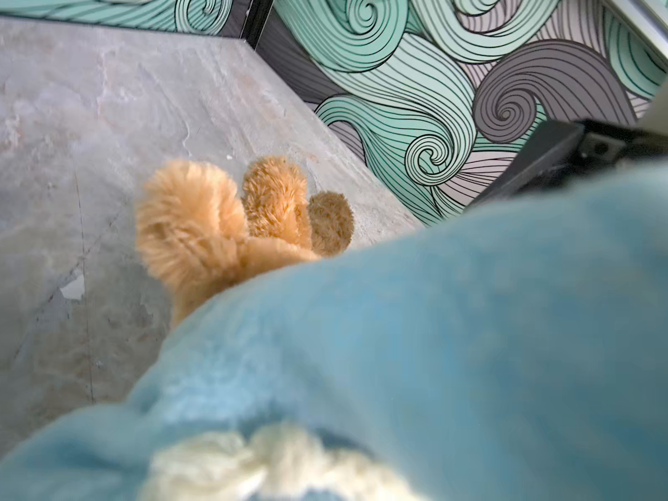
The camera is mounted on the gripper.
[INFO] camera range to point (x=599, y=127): 16.5 cm
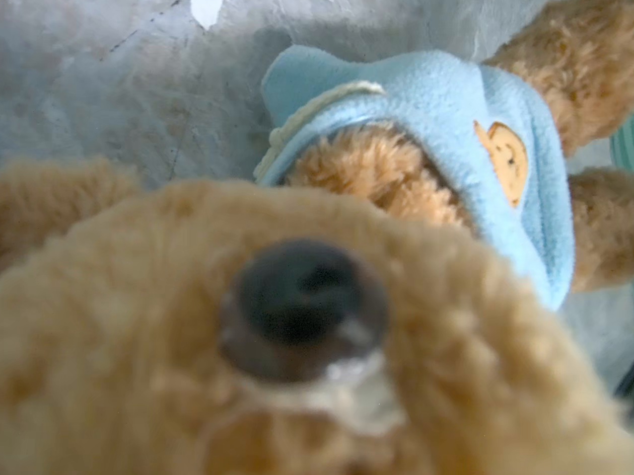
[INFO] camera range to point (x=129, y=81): 13.9 cm
